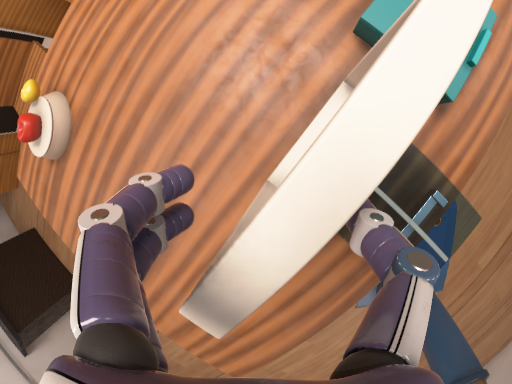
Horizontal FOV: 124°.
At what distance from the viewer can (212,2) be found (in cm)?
31.7

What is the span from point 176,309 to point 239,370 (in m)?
0.259

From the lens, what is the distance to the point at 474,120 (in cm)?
28.3

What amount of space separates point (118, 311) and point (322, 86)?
14.48 inches

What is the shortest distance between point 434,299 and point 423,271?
1.025 meters

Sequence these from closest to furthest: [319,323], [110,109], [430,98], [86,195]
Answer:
1. [430,98]
2. [110,109]
3. [319,323]
4. [86,195]

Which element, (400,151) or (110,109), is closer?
(400,151)

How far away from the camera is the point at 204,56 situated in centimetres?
34.6

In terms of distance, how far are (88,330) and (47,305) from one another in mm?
2409

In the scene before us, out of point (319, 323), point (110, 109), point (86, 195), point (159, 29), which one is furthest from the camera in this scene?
point (86, 195)

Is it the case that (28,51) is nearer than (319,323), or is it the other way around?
(319,323)

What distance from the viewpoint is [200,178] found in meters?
0.401

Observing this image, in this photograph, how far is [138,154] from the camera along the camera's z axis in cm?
41.2

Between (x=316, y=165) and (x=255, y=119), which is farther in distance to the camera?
(x=255, y=119)

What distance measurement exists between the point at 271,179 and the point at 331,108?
0.471 feet

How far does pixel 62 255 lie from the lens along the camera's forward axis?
67.69 inches

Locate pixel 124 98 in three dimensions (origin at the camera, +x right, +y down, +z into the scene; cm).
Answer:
(-25.7, -18.2, 38.9)

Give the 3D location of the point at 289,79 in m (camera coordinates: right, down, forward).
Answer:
(0.052, -0.173, 0.335)

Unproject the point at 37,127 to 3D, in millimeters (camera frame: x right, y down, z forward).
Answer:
(-508, -150, 370)

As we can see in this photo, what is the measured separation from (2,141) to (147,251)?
2576mm

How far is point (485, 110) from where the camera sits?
27.2 centimetres

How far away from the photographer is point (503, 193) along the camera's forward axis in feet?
3.015

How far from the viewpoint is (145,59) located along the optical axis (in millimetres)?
363
